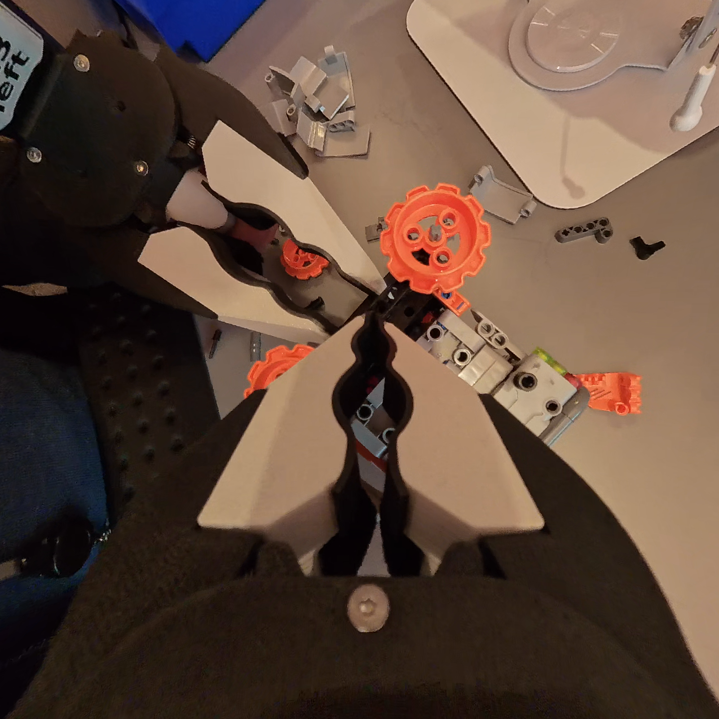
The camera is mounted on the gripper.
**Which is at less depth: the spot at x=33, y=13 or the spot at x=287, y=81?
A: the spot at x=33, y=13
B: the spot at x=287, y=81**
B

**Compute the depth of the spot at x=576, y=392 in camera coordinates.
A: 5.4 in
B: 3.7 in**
A

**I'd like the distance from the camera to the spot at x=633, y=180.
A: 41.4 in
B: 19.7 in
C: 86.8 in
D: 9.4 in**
D

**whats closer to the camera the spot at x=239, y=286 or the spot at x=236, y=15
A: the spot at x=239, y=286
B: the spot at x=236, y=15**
A

